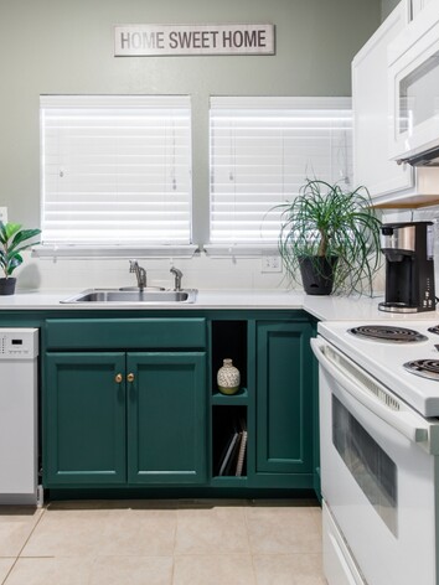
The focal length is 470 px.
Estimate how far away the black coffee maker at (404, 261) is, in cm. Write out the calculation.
Edges: (409, 221), (409, 312)
True span ≈ 35.8 cm
Apparent span = 312 − 221 = 91 px
Depth = focal length × true span ÷ apparent span = 470 × 35.8 ÷ 91 = 184.9 cm
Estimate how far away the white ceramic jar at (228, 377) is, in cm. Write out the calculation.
Edges: (228, 358), (228, 395)
True span ≈ 16.6 cm
Apparent span = 395 − 358 = 37 px
Depth = focal length × true span ÷ apparent span = 470 × 16.6 ÷ 37 = 210.9 cm
